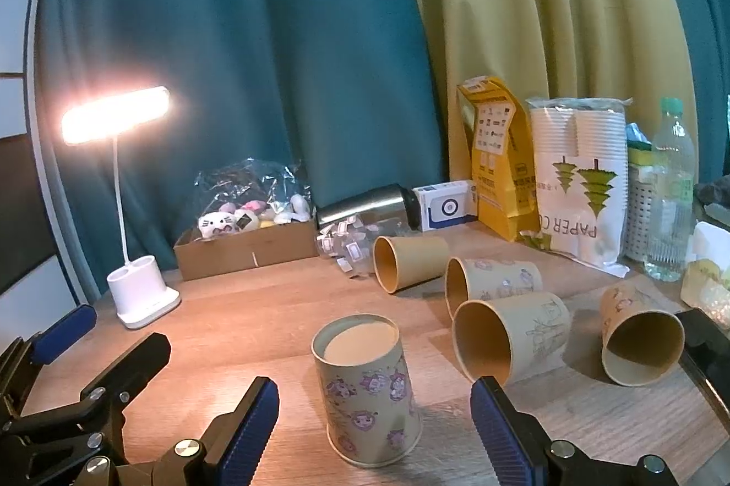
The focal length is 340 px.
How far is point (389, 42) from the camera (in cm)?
46.6
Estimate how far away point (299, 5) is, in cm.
40.9
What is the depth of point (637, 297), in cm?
21.9
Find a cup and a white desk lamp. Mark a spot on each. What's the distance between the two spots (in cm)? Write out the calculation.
Cup: at (374, 420), depth ≈ 19.1 cm
White desk lamp: at (142, 296), depth ≈ 43.3 cm
Difference across the image ≈ 36.4 cm
Depth difference = 43.3 - 19.1 = 24.2 cm
Straight-line distance = sqrt(difference across the image^2 + depth difference^2) = sqrt(36.4^2 + 24.2^2) = 43.7 cm
